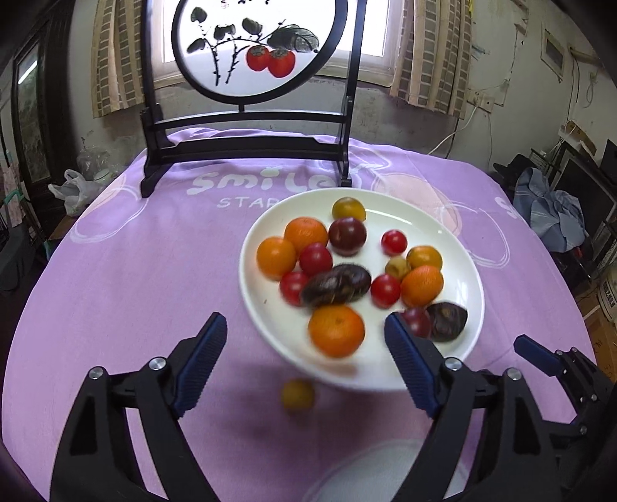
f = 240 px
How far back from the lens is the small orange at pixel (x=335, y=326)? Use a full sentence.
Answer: In this image, the depth of the small orange at pixel (x=335, y=326) is roughly 0.163 m.
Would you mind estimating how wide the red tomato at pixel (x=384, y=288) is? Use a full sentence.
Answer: The true width of the red tomato at pixel (x=384, y=288) is 0.029 m.
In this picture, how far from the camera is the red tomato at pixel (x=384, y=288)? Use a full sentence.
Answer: The red tomato at pixel (x=384, y=288) appears at a camera distance of 0.203 m.
